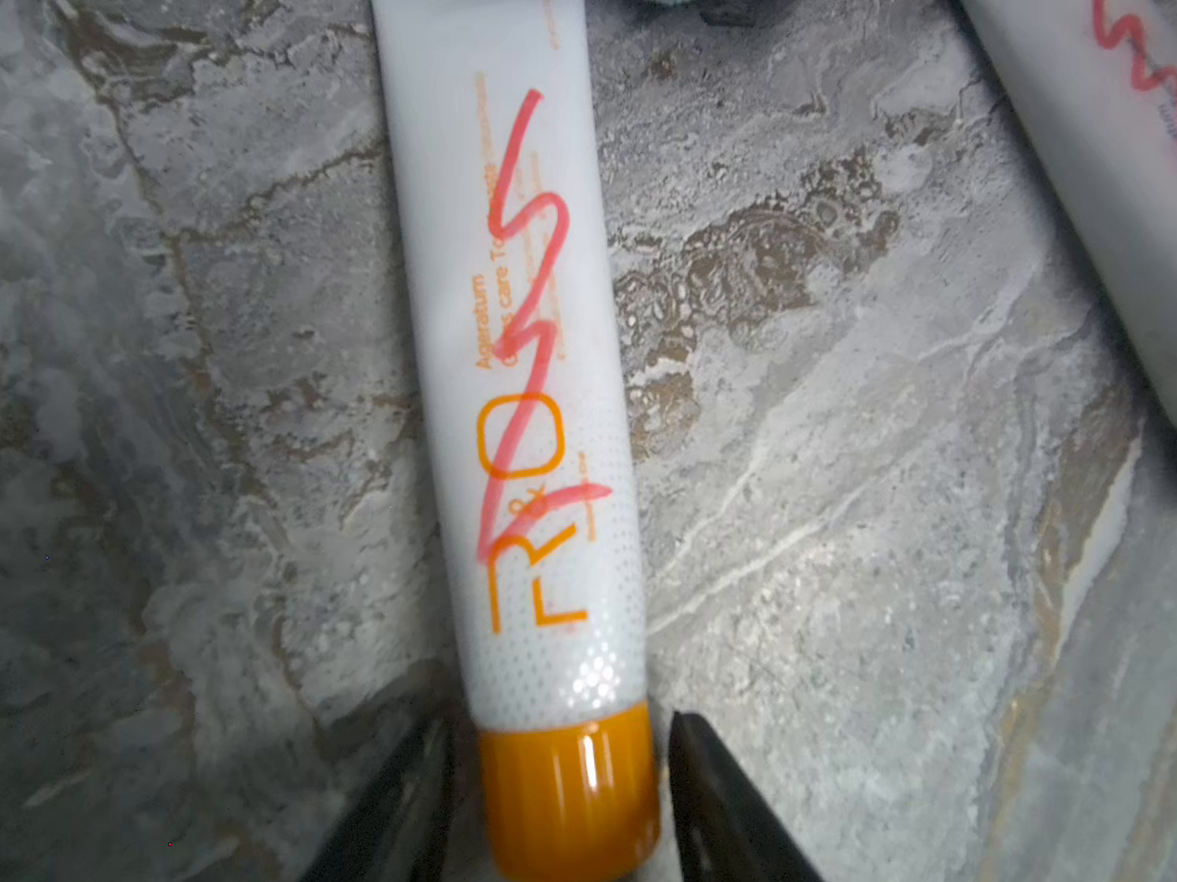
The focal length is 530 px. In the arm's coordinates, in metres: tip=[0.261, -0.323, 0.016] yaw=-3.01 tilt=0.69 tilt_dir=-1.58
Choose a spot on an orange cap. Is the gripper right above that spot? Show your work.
Orange cap: at (568, 782)
Spot straight below the gripper: (569, 755)
Error right in the picture: about -0.002 m
Error up in the picture: about 0.000 m
Picture right, in the arm's axes = (cos(yaw), sin(yaw)) = (cos(-3.01), sin(-3.01)) = (-0.991, -0.131)
Picture up, in the arm's axes = (-sin(yaw), cos(yaw)) = (0.131, -0.991)
Move = error right * picture right + error up * picture up = -0.002 * (-0.991, -0.131) + 0.000 * (0.131, -0.991) = (0.002, 0.000) m
Goal = tip + move = (0.261, -0.323) + (0.002, 0.000) = (0.263, -0.323) m
Distance to move = sqrt(0.002^2 + 0.000^2) = 0.002 m
Lined up (within 0.02 m)? 0.002 < 0.02, so yes
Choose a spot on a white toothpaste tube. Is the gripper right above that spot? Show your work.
White toothpaste tube: at (484, 64)
Spot straight below the gripper: (569, 755)
Error right in the picture: about -0.018 m
Error up in the picture: about 0.116 m
Picture right, in the arm's axes = (cos(yaw), sin(yaw)) = (cos(-3.01), sin(-3.01)) = (-0.991, -0.131)
Picture up, in the arm's axes = (-sin(yaw), cos(yaw)) = (0.131, -0.991)
Move = error right * picture right + error up * picture up = -0.018 * (-0.991, -0.131) + 0.116 * (0.131, -0.991) = (0.033, -0.113) m
Goal = tip + move = (0.261, -0.323) + (0.033, -0.113) = (0.294, -0.436) m
Distance to move = sqrt(0.033^2 + (-0.113)^2) = 0.118 m
Lined up (within 0.02 m)? 0.118 >= 0.02, so no
